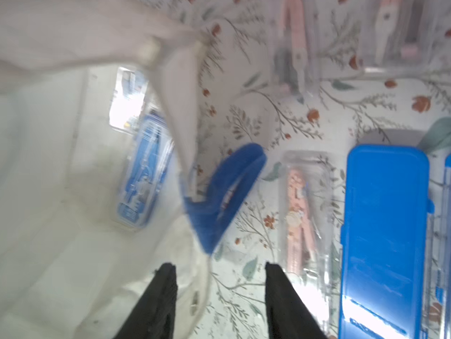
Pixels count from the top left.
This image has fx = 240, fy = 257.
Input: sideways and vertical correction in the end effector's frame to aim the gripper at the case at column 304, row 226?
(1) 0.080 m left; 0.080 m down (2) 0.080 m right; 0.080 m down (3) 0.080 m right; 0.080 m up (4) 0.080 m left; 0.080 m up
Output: 2
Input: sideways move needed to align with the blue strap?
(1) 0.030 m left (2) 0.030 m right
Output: 2
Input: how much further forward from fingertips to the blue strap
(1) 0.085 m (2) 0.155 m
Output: 2
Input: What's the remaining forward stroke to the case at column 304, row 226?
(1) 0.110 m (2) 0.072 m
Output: 1
